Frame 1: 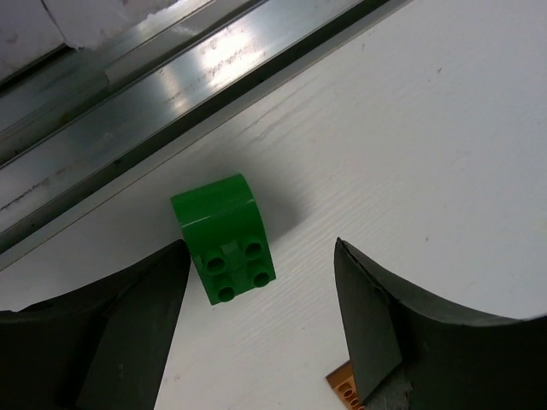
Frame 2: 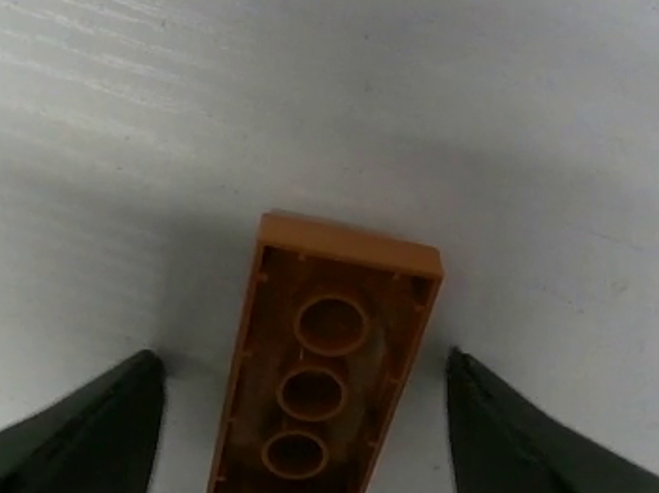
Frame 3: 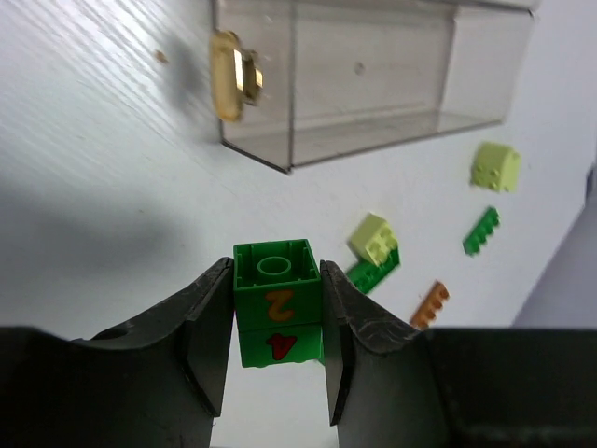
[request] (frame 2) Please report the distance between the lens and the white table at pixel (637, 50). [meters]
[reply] 0.122
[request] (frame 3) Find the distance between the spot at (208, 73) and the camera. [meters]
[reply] 0.194
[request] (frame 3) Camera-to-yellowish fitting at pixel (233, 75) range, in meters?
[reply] 0.158
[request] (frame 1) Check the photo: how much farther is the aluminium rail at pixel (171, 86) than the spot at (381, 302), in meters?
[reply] 0.036
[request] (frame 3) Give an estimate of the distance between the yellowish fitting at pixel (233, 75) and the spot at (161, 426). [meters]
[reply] 0.137
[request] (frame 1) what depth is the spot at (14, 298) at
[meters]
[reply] 0.131
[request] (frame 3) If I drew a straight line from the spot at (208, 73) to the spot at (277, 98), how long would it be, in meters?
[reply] 0.047
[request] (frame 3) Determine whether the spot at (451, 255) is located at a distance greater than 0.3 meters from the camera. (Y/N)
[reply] Y.
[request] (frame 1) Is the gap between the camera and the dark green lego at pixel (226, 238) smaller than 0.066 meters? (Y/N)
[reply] N.
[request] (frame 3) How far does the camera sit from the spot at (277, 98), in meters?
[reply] 0.226
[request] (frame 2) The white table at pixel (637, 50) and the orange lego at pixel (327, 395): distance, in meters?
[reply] 0.082
